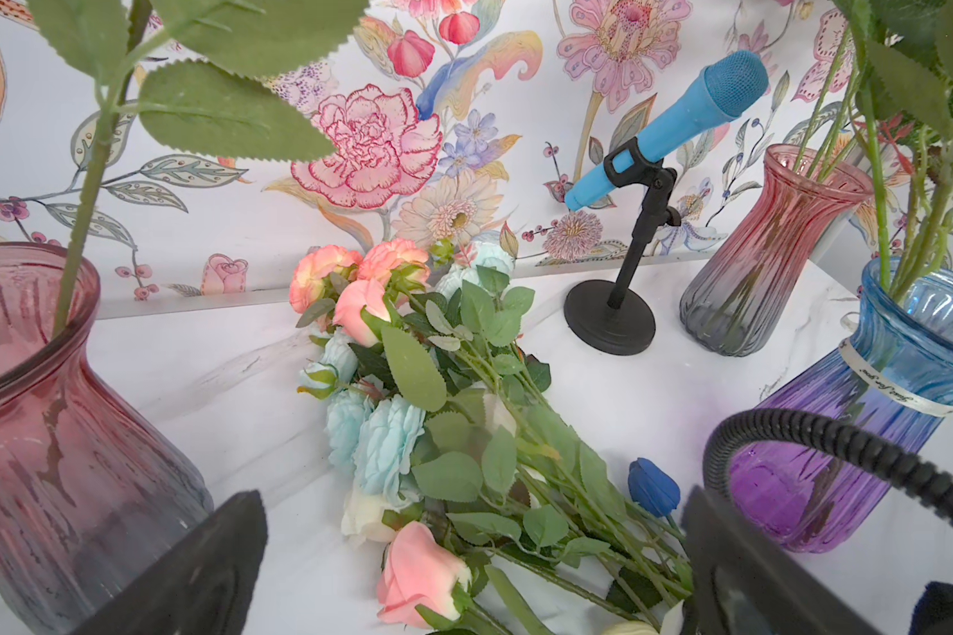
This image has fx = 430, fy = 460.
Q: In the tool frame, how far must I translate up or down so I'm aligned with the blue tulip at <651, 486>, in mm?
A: Down by 215 mm
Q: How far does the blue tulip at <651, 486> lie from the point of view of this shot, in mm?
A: Around 350 mm
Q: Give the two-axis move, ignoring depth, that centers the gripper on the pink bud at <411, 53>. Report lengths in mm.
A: Left by 62 mm and up by 77 mm
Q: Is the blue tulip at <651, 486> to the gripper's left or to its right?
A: Right
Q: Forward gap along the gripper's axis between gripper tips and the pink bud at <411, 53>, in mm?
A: Around 399 mm
